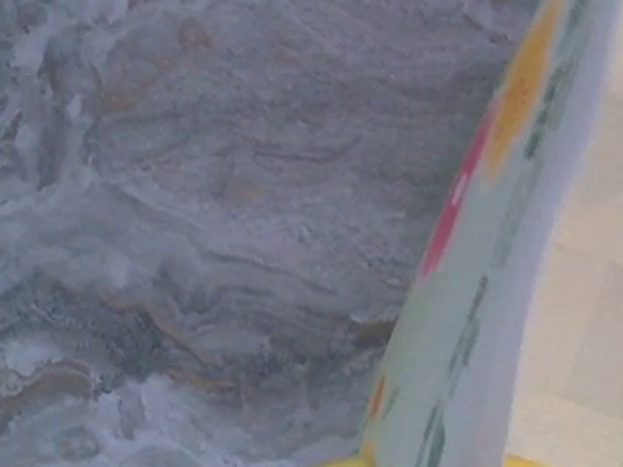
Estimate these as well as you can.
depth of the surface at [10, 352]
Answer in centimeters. I'd estimate 34.8 centimeters.
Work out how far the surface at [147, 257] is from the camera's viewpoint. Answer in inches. I'd estimate 13.6 inches.
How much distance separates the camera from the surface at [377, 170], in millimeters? Maybe 337 millimeters.
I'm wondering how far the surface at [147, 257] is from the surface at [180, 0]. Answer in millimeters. About 117 millimeters, straight-line.
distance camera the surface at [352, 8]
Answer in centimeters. Close to 34.2 centimeters.
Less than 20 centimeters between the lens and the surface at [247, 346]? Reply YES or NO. NO
